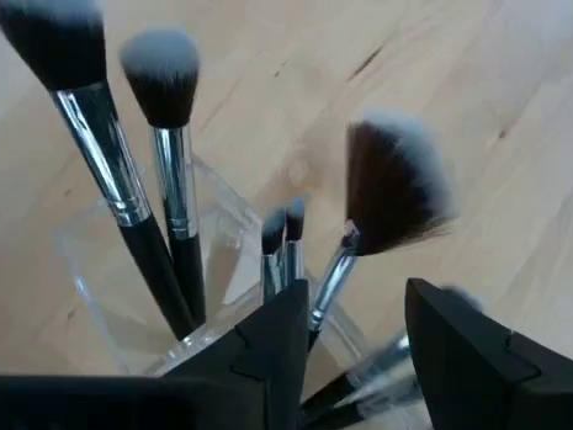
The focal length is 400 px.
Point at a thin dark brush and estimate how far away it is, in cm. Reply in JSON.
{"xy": [160, 59], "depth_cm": 10.8}
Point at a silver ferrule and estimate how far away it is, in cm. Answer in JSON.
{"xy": [86, 106], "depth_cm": 10.8}
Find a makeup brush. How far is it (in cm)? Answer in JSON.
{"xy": [51, 28], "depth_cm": 9.2}
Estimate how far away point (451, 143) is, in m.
0.231
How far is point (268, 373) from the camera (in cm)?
6.1
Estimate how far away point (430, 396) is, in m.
0.087
